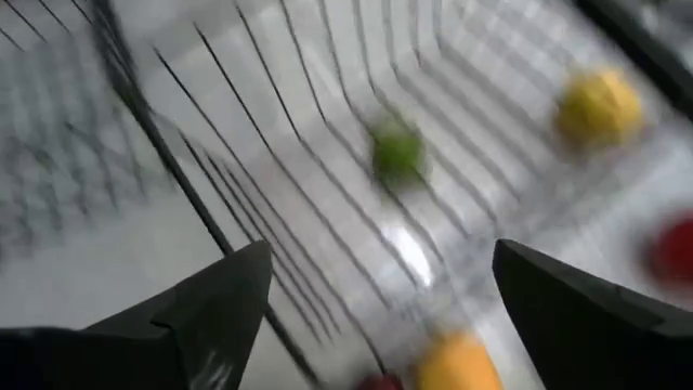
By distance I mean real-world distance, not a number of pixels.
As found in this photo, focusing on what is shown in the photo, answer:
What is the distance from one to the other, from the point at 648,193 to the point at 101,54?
538 millimetres

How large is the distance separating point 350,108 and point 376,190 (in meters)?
0.084

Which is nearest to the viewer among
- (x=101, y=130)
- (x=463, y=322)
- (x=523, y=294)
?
(x=523, y=294)

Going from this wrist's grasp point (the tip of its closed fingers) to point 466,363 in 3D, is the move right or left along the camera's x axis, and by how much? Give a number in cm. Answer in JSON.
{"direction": "right", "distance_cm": 6.1}

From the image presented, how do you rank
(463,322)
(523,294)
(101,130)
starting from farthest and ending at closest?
(101,130), (463,322), (523,294)

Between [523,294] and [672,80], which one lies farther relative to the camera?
[672,80]

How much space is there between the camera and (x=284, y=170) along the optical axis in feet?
1.032

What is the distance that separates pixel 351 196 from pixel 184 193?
14.7 cm

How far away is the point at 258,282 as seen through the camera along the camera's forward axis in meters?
0.093

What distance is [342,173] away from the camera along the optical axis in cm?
31.1

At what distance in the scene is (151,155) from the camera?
327 millimetres

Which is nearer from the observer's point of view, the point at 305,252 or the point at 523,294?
the point at 523,294

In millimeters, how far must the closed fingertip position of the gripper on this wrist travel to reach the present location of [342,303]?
175

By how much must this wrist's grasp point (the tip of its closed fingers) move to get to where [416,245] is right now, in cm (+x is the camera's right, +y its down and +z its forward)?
(4.3, 2.0, 17.6)

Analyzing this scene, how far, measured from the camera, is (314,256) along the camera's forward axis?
0.286 m

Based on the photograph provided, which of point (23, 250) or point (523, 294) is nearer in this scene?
point (523, 294)

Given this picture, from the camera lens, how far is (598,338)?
68 mm

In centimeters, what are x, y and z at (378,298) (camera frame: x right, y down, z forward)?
(2.2, 7.8, 27.2)

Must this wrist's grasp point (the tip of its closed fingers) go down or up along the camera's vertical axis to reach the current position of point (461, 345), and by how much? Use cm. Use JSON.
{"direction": "down", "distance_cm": 7.4}

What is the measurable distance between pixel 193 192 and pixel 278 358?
0.518 feet

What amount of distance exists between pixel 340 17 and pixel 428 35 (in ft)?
0.306

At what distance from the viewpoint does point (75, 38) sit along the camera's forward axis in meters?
0.381

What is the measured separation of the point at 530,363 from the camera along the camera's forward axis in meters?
0.251

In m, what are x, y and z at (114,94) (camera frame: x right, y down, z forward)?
(-0.238, -0.103, 0.355)

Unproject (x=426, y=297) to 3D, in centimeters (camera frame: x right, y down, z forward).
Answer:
(5.9, 7.7, 27.0)

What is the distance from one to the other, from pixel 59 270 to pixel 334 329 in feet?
0.774

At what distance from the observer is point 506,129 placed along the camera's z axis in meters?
0.316
